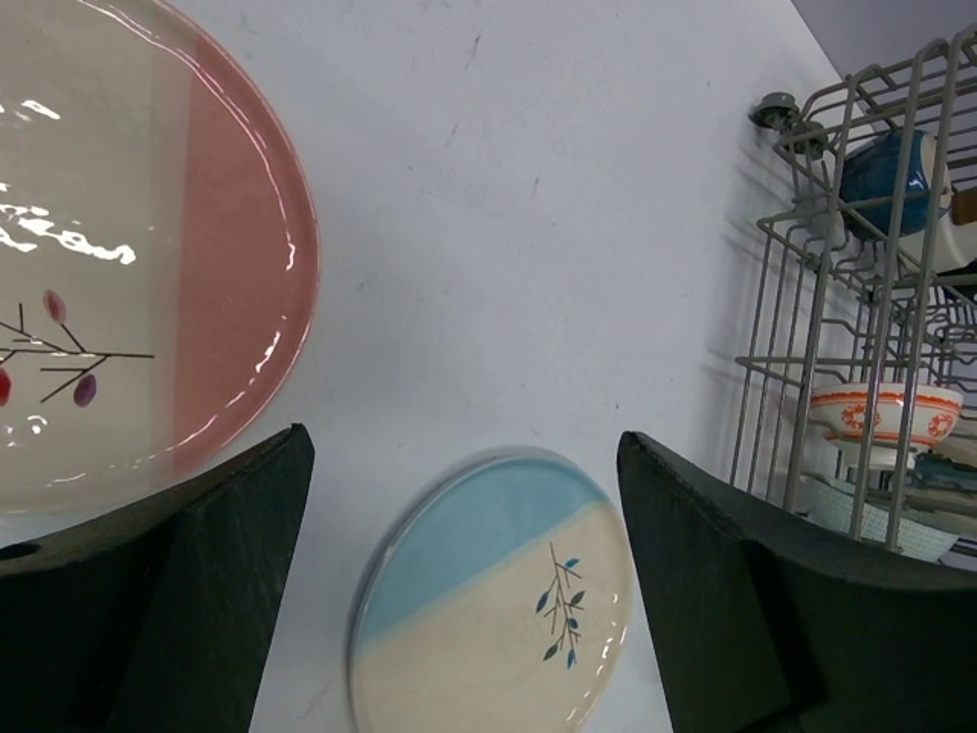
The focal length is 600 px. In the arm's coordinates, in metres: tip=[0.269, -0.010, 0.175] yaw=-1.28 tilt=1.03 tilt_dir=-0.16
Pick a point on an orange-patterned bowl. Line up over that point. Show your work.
Orange-patterned bowl: pixel (840, 405)
Spot straight below the gripper: (271, 405)
Offset right in the picture: about 0.429 m
Offset up in the picture: about -0.006 m
Picture right, in the arm's axes = (cos(yaw), sin(yaw)) = (cos(-1.28), sin(-1.28)) = (0.287, -0.958)
Picture up, in the arm's axes = (-sin(yaw), cos(yaw)) = (0.958, 0.287)
Move = offset right * picture right + offset up * picture up = 0.429 * (0.287, -0.958) + (-0.006) * (0.958, 0.287) = (0.117, -0.413) m
Goal = tip + move = (0.269, -0.010) + (0.117, -0.413) = (0.386, -0.423) m
Length of the move = sqrt(0.117^2 + (-0.413)^2) = 0.429 m
Lined up before the move (within 0.02 m)? 0.429 >= 0.02, so no
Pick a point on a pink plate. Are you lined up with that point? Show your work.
Pink plate: pixel (161, 237)
Spot straight below the gripper: (271, 405)
Offset right in the picture: about -0.047 m
Offset up in the picture: about 0.072 m
Picture right, in the arm's axes = (cos(yaw), sin(yaw)) = (cos(-1.28), sin(-1.28)) = (0.287, -0.958)
Picture up, in the arm's axes = (-sin(yaw), cos(yaw)) = (0.958, 0.287)
Move = offset right * picture right + offset up * picture up = -0.047 * (0.287, -0.958) + 0.072 * (0.958, 0.287) = (0.055, 0.066) m
Goal = tip + move = (0.269, -0.010) + (0.055, 0.066) = (0.324, 0.056) m
Length of the move = sqrt(0.055^2 + 0.066^2) = 0.086 m
Lined up (within 0.02 m)? 0.086 >= 0.02, so no
